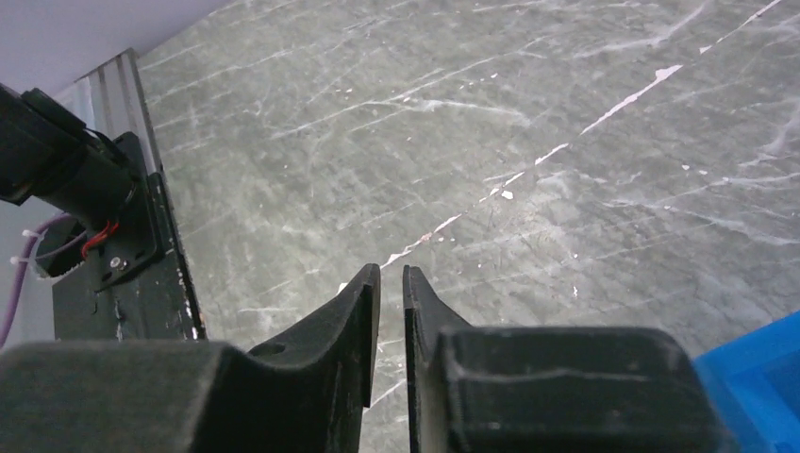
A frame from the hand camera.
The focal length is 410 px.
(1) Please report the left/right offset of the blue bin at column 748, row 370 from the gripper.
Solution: Right: 14.8 centimeters
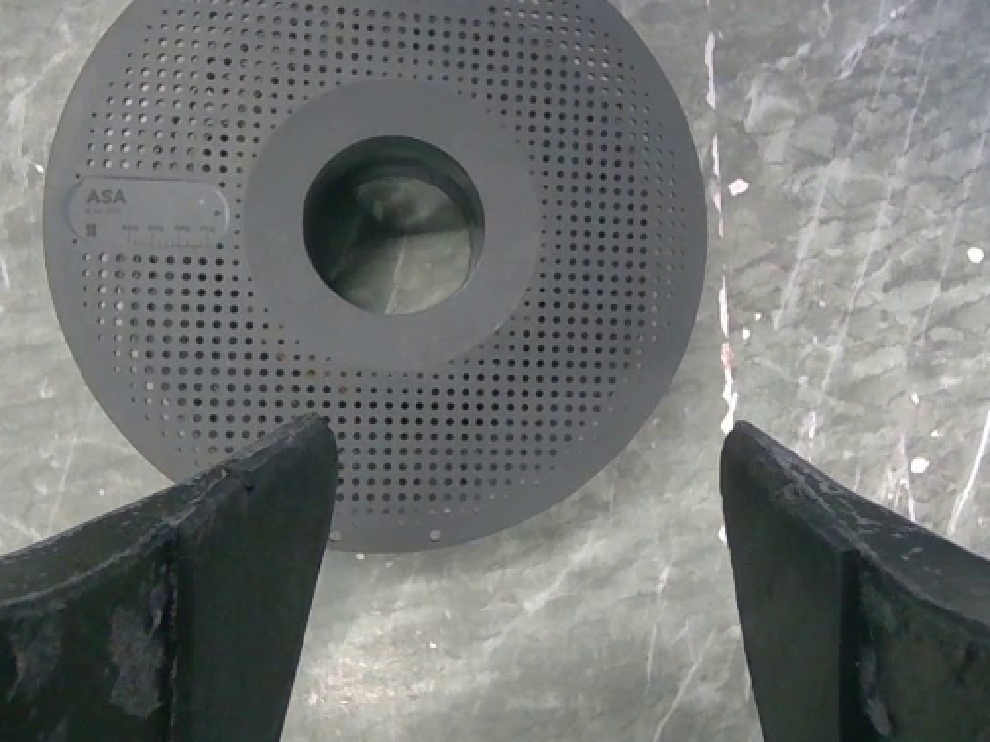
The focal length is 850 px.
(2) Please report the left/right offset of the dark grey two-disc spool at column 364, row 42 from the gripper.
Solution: Left: 5.6 centimeters
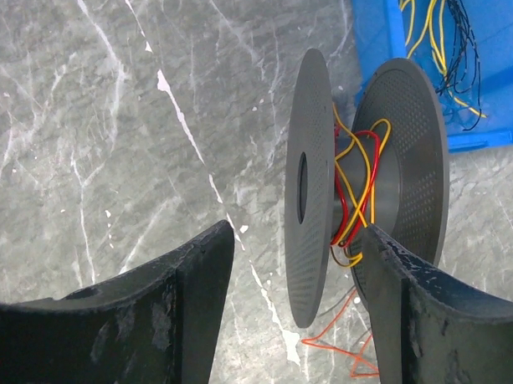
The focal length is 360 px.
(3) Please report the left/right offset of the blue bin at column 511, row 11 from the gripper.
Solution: Right: 19.2 centimeters
